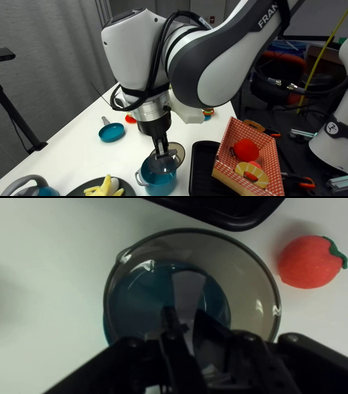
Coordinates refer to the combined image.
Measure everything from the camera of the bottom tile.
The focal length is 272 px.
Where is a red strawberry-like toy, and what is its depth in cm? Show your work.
Location: (309, 262)
Edge pixels: (291, 241), (326, 284)
Size in the image = √((326 − 291)² + (284 − 241)²) = 55 px
True size ≈ 5.2 cm
Depth = focal length × true size ÷ size in the image = 272 × 5.2 ÷ 55 = 25.7 cm
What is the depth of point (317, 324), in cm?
30.8
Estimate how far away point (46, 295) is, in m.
0.338
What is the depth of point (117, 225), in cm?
31.1
